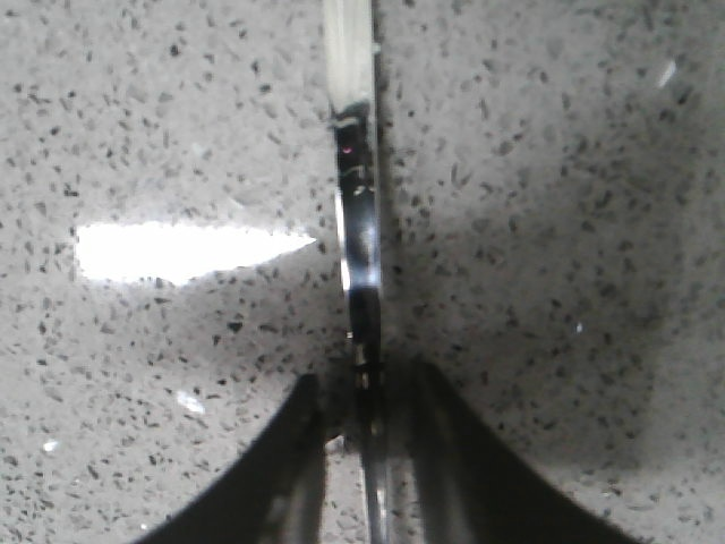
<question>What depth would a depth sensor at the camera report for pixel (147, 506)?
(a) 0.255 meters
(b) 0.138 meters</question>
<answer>(b)</answer>
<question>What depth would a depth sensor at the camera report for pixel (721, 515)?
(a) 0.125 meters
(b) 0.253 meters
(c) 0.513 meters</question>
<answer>(a)</answer>
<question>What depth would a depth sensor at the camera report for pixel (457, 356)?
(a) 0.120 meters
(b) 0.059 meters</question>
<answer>(a)</answer>
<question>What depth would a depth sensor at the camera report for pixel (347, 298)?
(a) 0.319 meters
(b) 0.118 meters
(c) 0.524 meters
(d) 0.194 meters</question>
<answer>(b)</answer>
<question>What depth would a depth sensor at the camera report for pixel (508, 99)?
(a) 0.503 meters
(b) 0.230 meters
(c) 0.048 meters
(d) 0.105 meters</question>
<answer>(d)</answer>
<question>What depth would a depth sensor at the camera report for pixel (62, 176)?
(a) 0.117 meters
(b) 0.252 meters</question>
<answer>(a)</answer>
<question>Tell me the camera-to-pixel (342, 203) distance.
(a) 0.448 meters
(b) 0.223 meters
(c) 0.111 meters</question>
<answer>(c)</answer>
